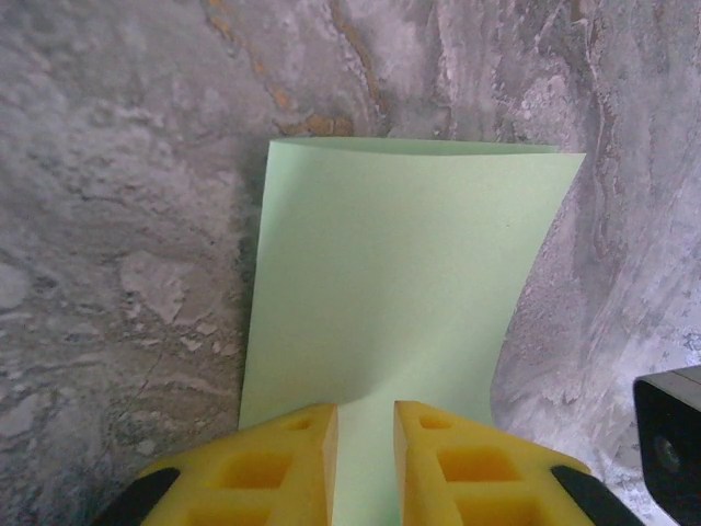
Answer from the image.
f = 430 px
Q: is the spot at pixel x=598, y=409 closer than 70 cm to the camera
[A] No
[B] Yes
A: B
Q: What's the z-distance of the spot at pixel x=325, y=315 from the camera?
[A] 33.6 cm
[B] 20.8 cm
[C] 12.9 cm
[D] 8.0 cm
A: D
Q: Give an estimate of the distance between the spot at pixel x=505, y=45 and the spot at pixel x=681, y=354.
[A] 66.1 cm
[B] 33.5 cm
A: A
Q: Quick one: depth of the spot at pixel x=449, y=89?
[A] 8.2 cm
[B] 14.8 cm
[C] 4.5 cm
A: A
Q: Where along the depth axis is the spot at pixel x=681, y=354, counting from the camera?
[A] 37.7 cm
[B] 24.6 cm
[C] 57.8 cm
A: C
